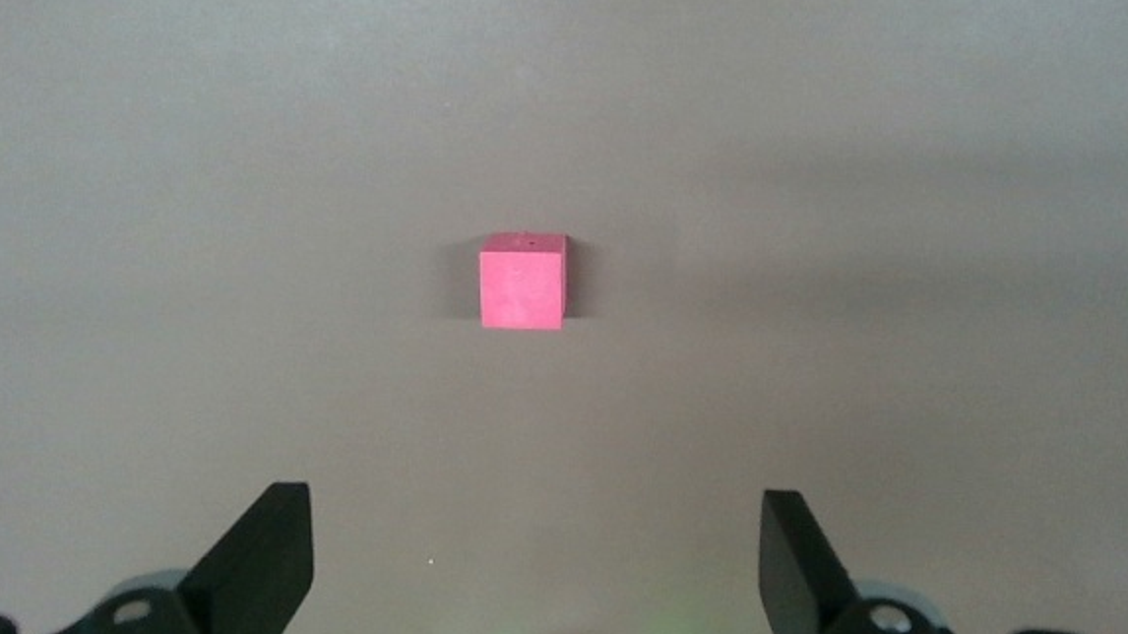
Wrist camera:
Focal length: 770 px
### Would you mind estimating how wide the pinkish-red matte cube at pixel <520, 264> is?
6.1 cm.

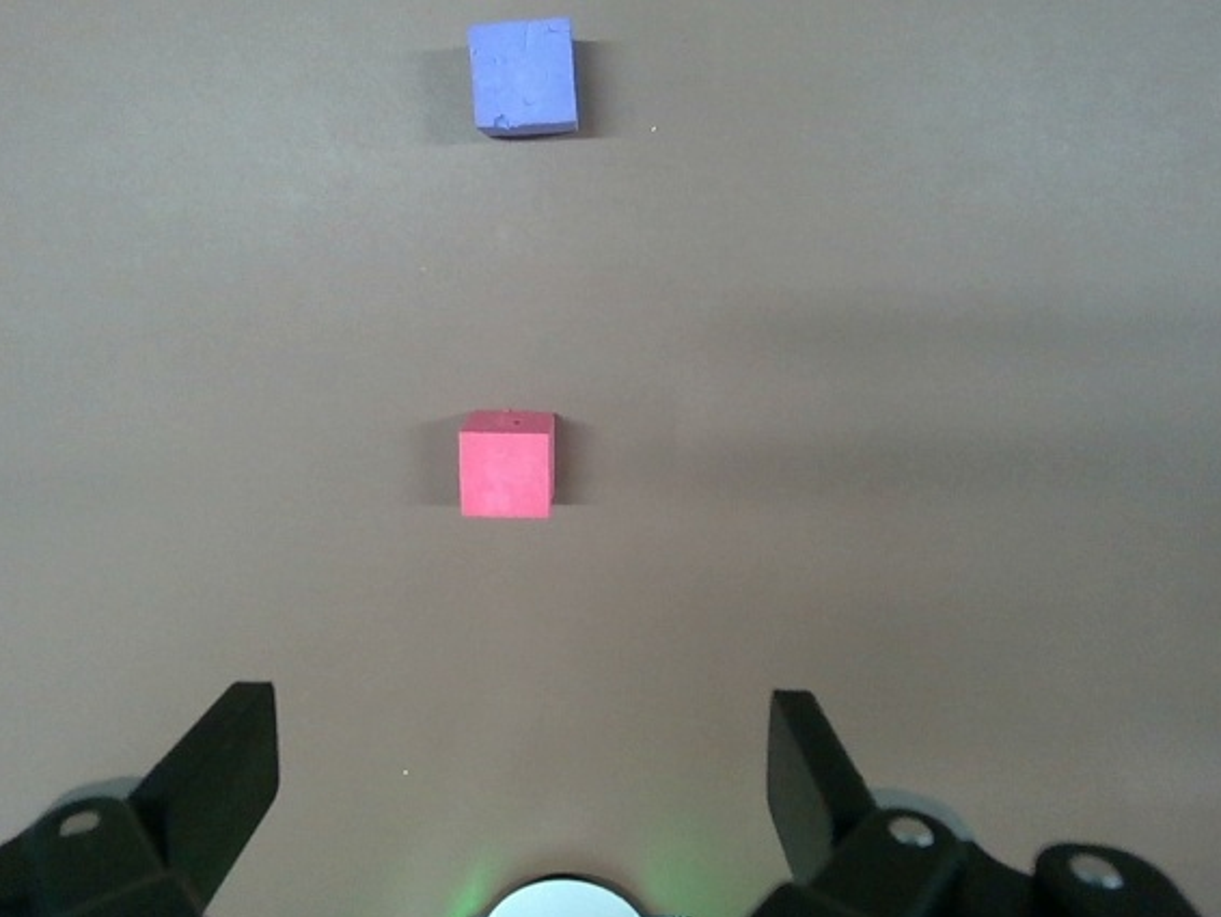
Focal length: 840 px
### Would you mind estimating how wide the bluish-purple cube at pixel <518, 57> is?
5.9 cm.

